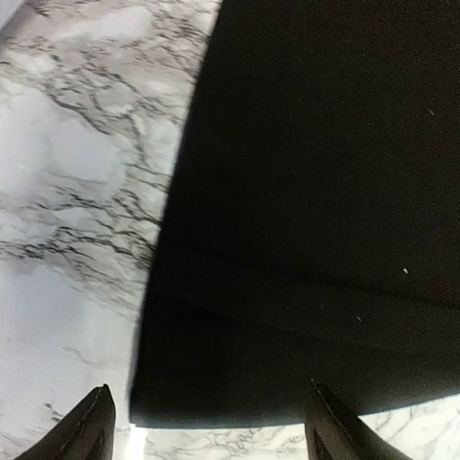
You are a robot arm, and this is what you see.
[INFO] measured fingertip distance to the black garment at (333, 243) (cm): 11.0
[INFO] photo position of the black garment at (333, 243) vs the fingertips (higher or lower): higher
